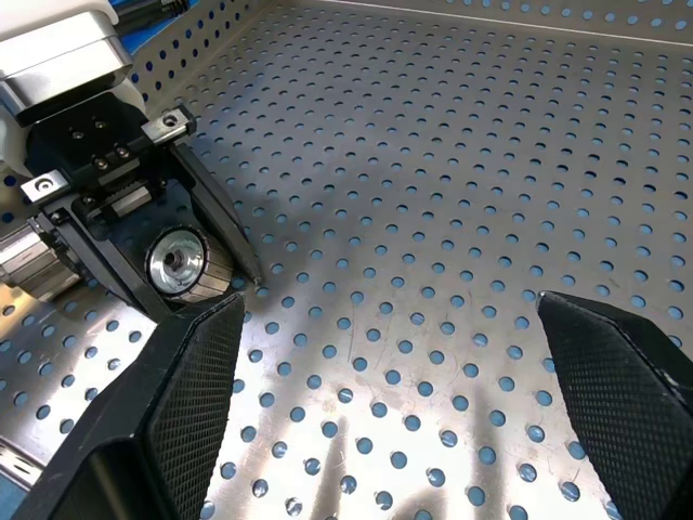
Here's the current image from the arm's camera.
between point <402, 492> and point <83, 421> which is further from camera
Point <402, 492> is the more distant one.
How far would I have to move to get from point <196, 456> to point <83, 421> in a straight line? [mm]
My estimate is 20 millimetres.
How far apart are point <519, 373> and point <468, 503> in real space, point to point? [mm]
Just about 57 millimetres.
